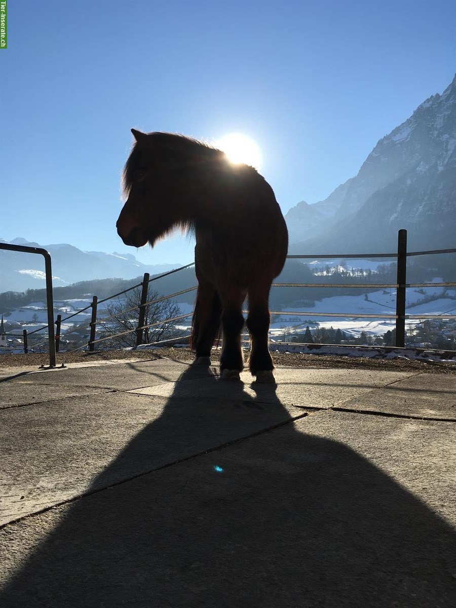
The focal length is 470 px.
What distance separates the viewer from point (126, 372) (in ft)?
11.1

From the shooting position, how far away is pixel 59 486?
3.61 ft

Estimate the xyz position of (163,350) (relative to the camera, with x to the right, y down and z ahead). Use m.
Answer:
(-0.78, 0.56, 5.64)

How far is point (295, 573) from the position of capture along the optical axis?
0.74m

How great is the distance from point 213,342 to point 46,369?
1.39 metres

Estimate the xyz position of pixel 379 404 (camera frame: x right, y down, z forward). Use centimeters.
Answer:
(67, 44, 206)

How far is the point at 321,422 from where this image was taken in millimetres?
1752

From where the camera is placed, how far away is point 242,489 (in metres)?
1.10

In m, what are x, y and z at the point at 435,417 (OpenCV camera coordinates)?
(0.81, 0.44, 1.83)

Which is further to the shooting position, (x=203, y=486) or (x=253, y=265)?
(x=253, y=265)

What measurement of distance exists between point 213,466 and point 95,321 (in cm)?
814

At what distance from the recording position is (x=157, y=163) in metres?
2.97

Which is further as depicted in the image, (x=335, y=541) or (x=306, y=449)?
(x=306, y=449)

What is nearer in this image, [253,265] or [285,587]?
[285,587]

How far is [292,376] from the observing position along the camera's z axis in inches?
121

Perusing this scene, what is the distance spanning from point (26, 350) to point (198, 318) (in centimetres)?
894

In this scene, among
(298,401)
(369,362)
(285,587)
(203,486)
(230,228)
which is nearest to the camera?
(285,587)

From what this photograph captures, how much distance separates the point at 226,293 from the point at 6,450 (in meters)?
1.69

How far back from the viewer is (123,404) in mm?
2125

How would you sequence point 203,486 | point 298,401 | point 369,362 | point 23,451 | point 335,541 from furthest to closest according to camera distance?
point 369,362 > point 298,401 > point 23,451 > point 203,486 > point 335,541

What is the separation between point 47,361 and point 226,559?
14.7 feet

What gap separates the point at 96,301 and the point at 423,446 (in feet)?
29.4

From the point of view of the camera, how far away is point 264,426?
1.69 meters
